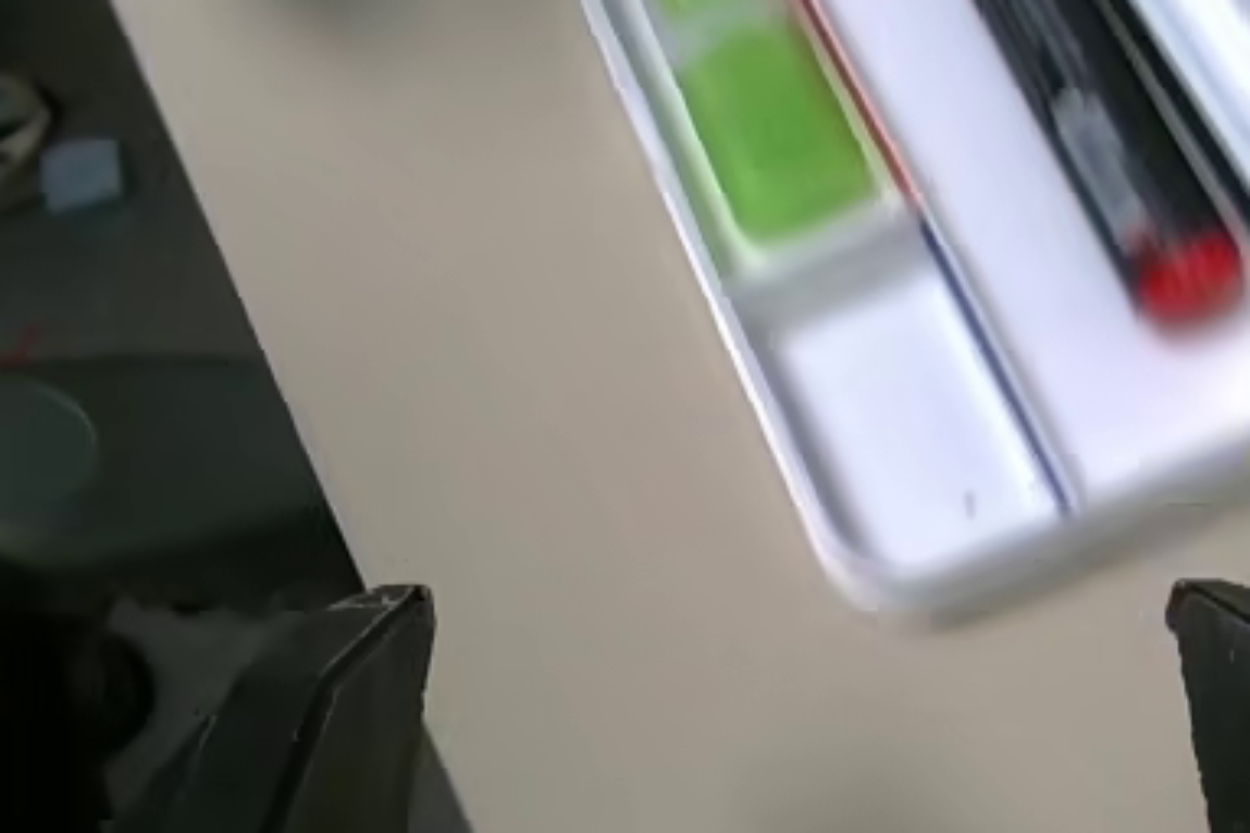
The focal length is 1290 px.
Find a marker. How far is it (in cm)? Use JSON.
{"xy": [1137, 184], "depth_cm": 20.4}
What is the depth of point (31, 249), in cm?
129.3
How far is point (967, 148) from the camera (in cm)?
22.4
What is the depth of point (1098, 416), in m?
0.204
